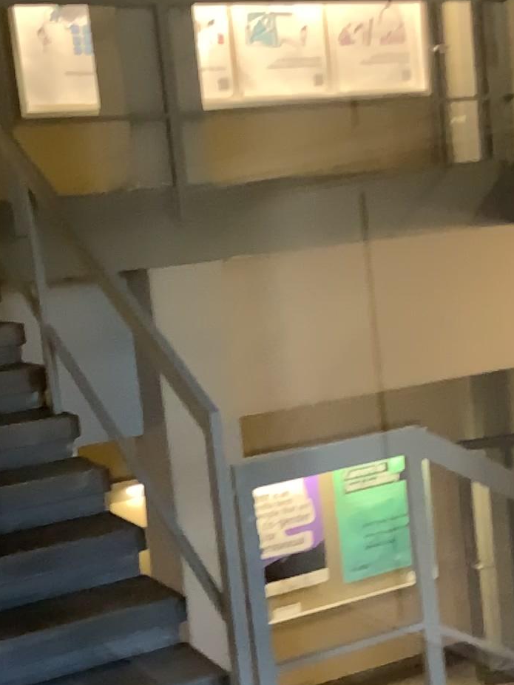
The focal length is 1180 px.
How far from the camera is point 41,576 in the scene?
3619 millimetres

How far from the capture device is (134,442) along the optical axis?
368cm

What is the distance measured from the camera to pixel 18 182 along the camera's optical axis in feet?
14.3

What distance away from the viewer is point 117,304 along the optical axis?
11.7 feet

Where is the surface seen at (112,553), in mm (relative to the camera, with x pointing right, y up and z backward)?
(-463, -680, -3762)

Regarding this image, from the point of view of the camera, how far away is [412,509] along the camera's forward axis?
134 inches

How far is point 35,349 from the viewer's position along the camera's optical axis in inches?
176

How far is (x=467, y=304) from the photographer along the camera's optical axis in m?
3.06

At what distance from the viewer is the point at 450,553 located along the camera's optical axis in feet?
11.1

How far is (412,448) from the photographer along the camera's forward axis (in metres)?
3.32
